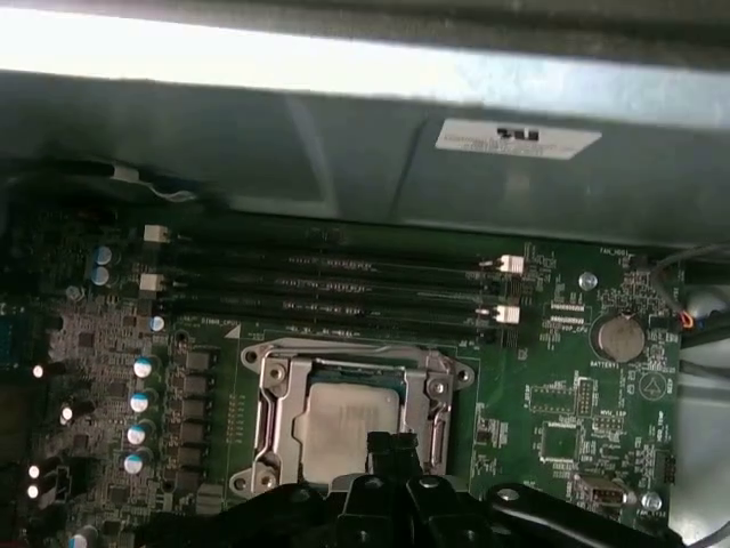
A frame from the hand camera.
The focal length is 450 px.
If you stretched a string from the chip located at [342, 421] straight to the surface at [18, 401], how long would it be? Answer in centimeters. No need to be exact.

roughly 14 cm

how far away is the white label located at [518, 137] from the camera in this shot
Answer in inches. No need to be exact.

roughly 4 in

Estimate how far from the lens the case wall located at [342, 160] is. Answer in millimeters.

roughly 117 mm

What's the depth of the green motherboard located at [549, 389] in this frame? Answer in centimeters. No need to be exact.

roughly 20 cm

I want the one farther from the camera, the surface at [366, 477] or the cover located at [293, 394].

the cover located at [293, 394]

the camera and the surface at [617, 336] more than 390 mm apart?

no

